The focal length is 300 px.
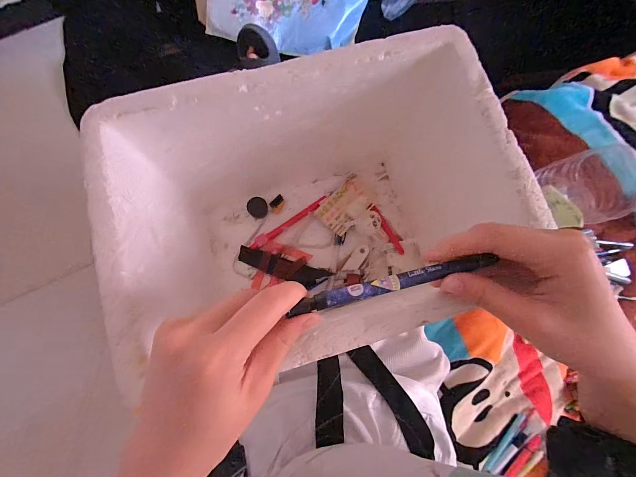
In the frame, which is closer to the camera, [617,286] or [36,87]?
[617,286]

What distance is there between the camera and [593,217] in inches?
17.16

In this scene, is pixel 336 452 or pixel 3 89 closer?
pixel 336 452

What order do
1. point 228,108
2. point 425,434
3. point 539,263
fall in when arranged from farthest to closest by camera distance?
point 425,434 > point 228,108 > point 539,263

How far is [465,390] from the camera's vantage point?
0.52 metres

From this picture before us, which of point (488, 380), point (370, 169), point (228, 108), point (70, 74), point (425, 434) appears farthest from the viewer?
point (70, 74)

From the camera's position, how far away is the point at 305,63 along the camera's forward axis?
248 millimetres

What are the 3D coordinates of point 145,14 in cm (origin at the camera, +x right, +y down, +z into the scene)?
(-55.9, -72.5, 98.5)

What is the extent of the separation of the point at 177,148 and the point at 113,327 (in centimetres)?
18.5

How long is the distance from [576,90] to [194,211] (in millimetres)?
714

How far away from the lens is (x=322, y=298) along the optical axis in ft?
0.59

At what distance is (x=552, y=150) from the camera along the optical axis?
560mm

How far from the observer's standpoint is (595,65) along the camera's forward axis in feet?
2.16

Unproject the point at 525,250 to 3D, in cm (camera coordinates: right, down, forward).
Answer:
(11.7, 0.7, 17.1)

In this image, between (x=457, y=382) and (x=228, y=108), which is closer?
(x=228, y=108)

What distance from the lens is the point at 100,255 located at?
0.709 feet

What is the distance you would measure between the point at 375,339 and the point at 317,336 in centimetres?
4.1

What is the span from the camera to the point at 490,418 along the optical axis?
1.790ft

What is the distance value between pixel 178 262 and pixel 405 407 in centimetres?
31.7

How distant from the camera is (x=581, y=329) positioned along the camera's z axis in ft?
0.56

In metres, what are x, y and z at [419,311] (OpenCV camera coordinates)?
(0.073, 0.053, 0.219)

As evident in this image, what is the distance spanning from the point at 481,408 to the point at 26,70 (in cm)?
162.2

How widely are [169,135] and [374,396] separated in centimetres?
37.0
